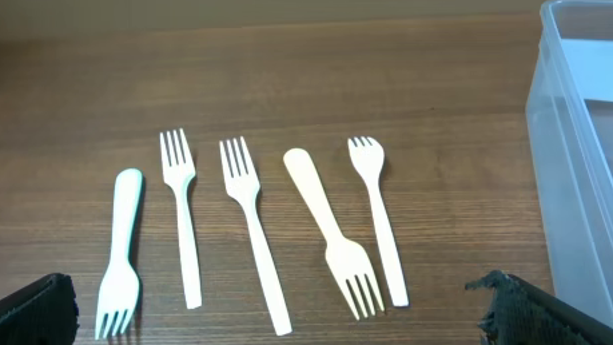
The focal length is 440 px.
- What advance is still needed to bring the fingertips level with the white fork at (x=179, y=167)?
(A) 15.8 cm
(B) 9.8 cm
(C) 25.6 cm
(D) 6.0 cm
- C
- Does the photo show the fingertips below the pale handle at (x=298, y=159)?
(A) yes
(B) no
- A
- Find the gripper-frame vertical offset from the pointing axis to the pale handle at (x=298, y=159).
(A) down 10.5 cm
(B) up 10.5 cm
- A
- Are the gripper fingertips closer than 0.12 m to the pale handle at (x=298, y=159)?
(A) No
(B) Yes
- A
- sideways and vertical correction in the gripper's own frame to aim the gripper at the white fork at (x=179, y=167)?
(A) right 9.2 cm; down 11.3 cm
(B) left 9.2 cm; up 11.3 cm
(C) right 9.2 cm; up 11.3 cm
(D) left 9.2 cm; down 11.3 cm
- D
